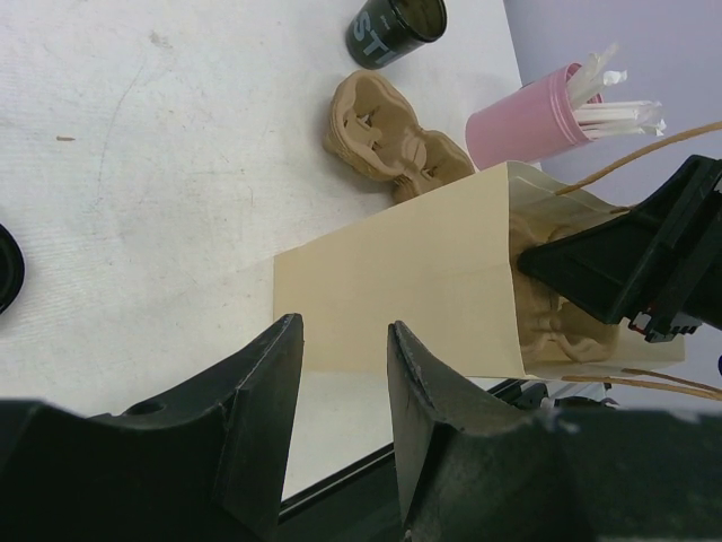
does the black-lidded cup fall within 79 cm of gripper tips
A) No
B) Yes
B
